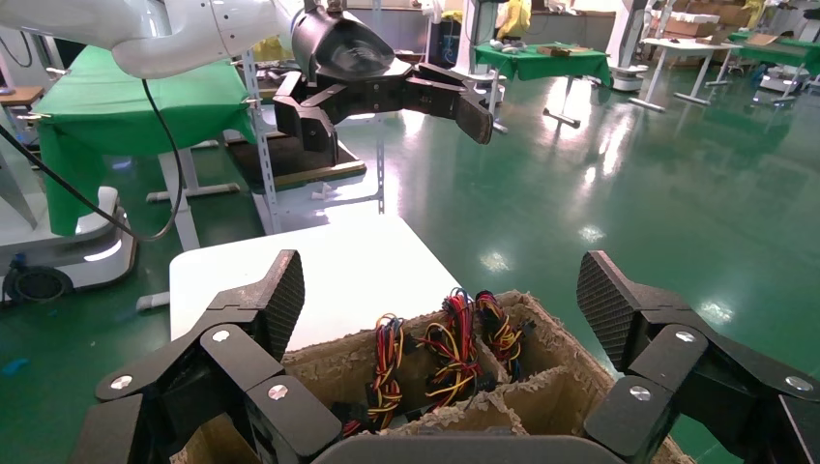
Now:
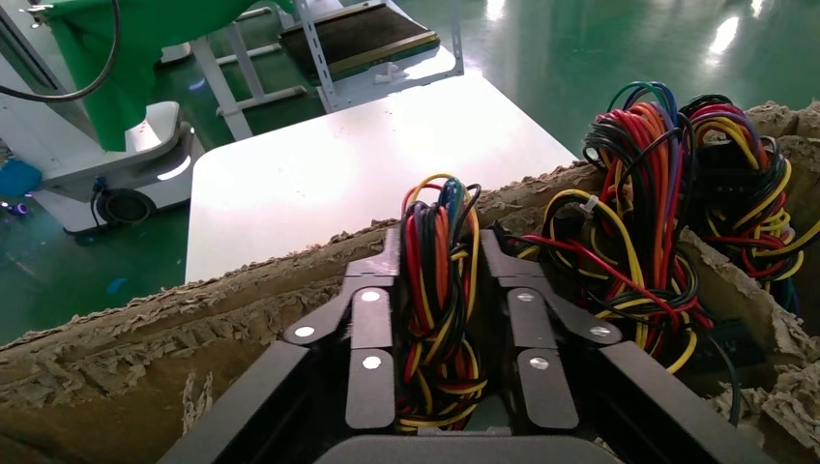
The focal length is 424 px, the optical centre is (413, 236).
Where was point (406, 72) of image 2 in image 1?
[337, 191]
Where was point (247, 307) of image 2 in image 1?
[308, 363]
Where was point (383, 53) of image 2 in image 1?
[319, 174]
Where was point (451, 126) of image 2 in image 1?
[376, 253]
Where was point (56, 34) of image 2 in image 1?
[41, 136]
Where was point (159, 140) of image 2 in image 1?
[96, 225]
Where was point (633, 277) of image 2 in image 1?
[455, 355]
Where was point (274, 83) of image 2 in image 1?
[206, 175]
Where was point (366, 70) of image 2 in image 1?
[304, 185]
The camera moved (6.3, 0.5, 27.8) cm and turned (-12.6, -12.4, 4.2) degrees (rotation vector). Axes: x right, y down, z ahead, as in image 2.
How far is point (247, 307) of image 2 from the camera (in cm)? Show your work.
Match in image 1: (308, 363)
Lens distortion: small
Without the rotation = (308, 363) rotated by (12.6, 12.4, -4.2) degrees = (410, 267)
Parallax in x = 410 − 247 = 163 px
Pixels from centre = 410 − 413 = -3 px
Depth = (focal length × move right − pixels from centre × move ahead) ÷ parallax = (424 × 6.3 − (-3) × 27.8) ÷ 163 = (2671.2 − (-83.4)) ÷ 163 = 2754.6 ÷ 163 = 16.9 cm
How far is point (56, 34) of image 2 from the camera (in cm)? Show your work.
Match in image 1: (41, 136)
Lens distortion: small
Without the rotation = (41, 136) rotated by (12.6, 12.4, -4.2) degrees = (153, 77)
Parallax in x = 153 − 56 = 97 px
Pixels from centre = 153 − 413 = -260 px
Depth = (focal length × move right − pixels from centre × move ahead) ÷ parallax = (424 × 6.3 − (-260) × 27.8) ÷ 97 = (2671.2 − (-7228)) ÷ 97 = 9899.2 ÷ 97 = 102.1 cm
